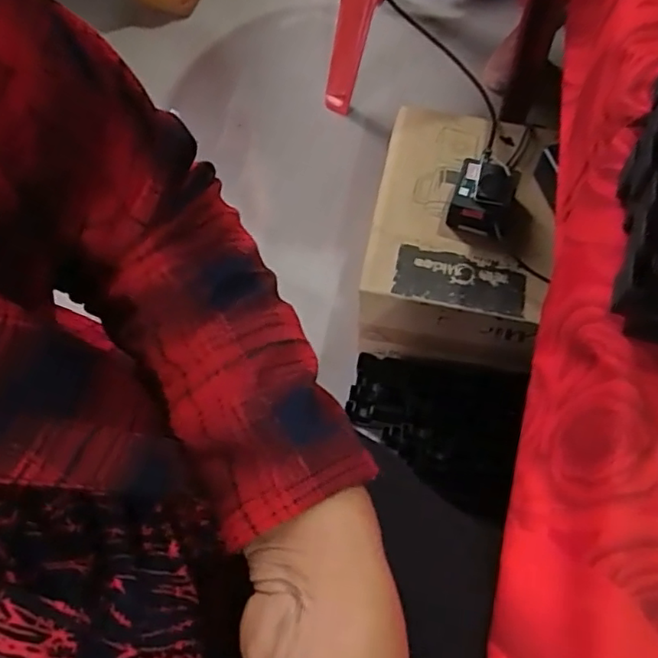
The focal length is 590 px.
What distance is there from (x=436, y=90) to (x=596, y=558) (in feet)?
3.924

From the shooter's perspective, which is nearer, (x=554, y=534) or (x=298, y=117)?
(x=554, y=534)

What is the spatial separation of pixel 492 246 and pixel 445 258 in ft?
0.209

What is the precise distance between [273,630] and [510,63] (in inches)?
53.61

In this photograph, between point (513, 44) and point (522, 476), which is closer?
point (522, 476)

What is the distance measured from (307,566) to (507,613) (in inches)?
6.20

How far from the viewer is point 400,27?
4.381 ft

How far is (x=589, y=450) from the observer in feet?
1.072

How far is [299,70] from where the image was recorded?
49.07 inches

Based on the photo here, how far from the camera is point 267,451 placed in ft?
0.742

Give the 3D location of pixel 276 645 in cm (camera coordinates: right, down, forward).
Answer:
(-1.8, 11.0, 20.7)

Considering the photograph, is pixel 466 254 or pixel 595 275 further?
pixel 466 254

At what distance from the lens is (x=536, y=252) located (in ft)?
2.487

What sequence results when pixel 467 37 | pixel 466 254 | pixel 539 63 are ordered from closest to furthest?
pixel 466 254 → pixel 539 63 → pixel 467 37

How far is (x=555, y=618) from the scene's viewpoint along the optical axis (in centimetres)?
29.2

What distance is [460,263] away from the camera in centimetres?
76.9

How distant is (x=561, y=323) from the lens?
396mm

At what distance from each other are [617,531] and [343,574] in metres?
0.163

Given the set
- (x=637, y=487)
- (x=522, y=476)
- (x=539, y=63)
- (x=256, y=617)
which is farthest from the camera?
(x=539, y=63)

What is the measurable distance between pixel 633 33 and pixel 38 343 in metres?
0.530

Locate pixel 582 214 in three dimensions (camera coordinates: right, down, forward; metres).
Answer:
(0.190, -0.086, 0.443)

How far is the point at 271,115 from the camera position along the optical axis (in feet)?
4.276

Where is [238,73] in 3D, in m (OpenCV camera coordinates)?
(-0.202, -0.568, 1.321)
